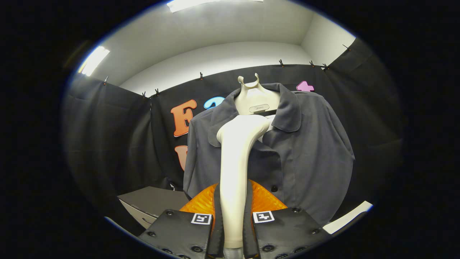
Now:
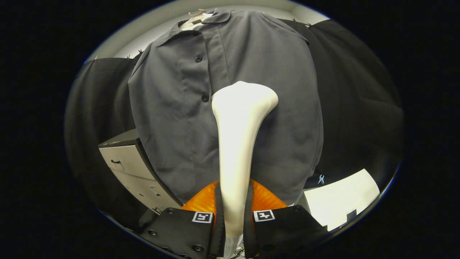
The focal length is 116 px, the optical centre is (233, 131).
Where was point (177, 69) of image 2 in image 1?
hidden
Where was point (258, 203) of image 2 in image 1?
on the gripper
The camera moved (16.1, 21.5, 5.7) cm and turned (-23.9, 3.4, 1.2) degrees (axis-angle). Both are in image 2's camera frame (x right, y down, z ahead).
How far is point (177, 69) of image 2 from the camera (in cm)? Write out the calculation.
Same point in image 1: hidden, so can't triangulate
Depth by eye ≈ 20.5 cm
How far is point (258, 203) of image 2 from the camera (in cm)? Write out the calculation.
Same point in image 1: it moves with the camera, so can't triangulate
Depth by eye ≈ 8.3 cm
